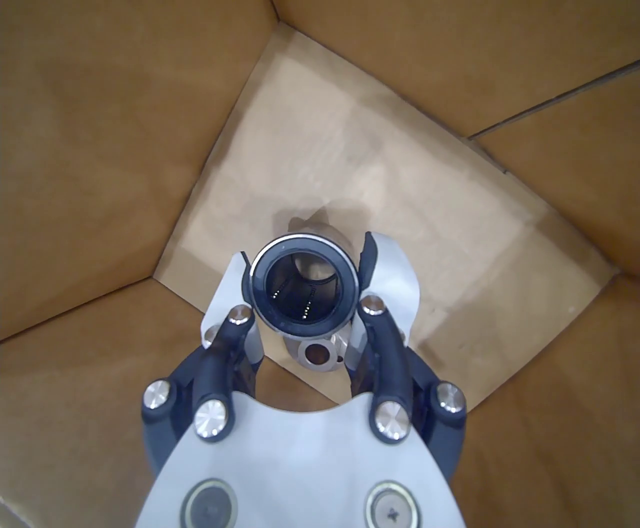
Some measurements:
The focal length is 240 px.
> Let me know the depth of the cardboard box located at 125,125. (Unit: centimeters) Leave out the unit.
10
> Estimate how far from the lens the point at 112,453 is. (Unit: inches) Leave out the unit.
4
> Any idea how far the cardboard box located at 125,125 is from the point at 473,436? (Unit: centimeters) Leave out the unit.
30
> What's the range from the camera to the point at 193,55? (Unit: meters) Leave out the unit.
0.11
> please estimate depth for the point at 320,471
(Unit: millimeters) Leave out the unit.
49
